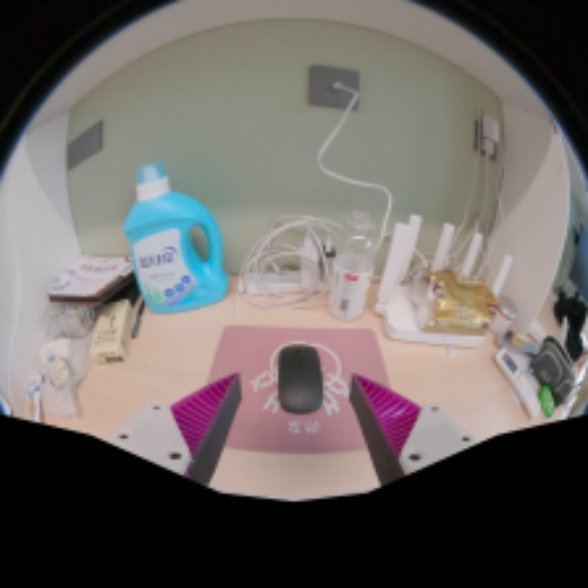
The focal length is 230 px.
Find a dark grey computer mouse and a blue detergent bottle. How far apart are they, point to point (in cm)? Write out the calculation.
Dark grey computer mouse: pixel (297, 366), depth: about 29.5 cm
Blue detergent bottle: pixel (169, 274), depth: about 35.3 cm
Gap across the image: about 25.5 cm
Depth gap = 35.3 - 29.5 = 5.8 cm
Total distance = sqrt(gap across the image^2 + depth gap^2) = sqrt(25.5^2 + 5.8^2) = 26.2 cm
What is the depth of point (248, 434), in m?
0.24
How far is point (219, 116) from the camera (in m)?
0.30
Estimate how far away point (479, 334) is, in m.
0.31
